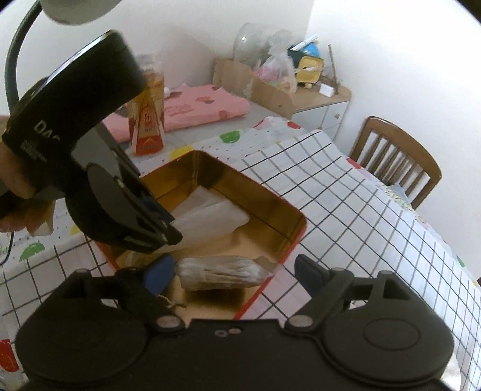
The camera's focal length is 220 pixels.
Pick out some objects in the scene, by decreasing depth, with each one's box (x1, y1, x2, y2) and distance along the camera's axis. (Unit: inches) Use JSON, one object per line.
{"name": "brown wooden chair", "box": [350, 116, 442, 209], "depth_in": 34.8}
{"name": "wooden cabinet", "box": [292, 101, 349, 140], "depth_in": 33.1}
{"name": "small white box", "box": [319, 83, 335, 97], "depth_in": 31.1}
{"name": "clear plastic bag", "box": [255, 47, 297, 94], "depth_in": 24.7}
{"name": "pink folded cloth", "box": [165, 84, 251, 131], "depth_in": 19.9}
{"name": "orange plastic bottle", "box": [129, 55, 164, 155], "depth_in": 12.9}
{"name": "gold box", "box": [98, 150, 307, 323], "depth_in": 11.5}
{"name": "clear plastic bag", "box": [176, 256, 275, 291], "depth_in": 7.4}

